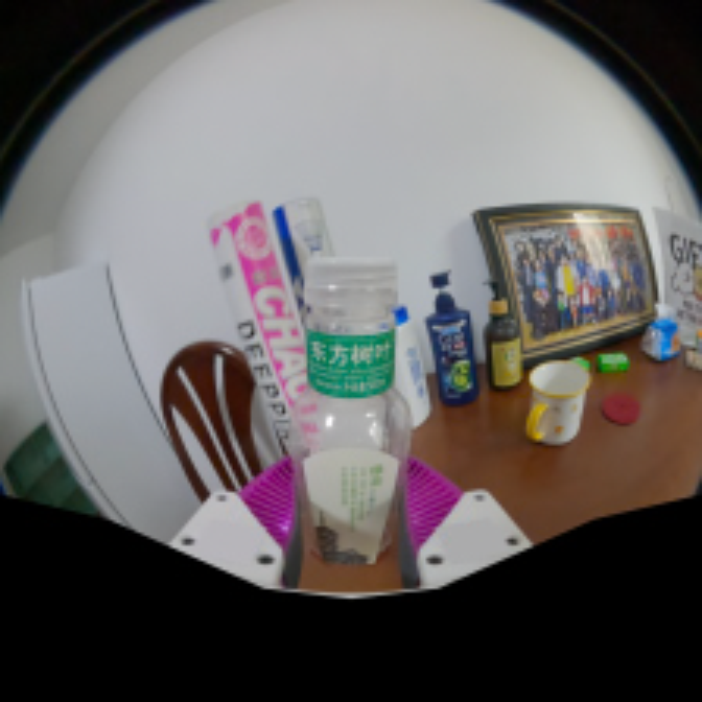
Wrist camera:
checking depth order, the yellowish mug seen at (559, 402) or the small dark bottle seen at (506, 343) nearer the camera? Of the yellowish mug seen at (559, 402) and the small dark bottle seen at (506, 343), the camera is closer to the yellowish mug.
What's the depth of the dark blue bottle seen at (452, 340) in this frame? Along the camera's viewing axis, the dark blue bottle seen at (452, 340) is 16.9 inches out.
Quick sanity check: the point at (365, 255) more than 54 inches out from the camera? no
Compute the depth of the point at (170, 227) in camera coordinates. Along the camera's viewing axis, the point at (170, 227) is 25.6 inches out.
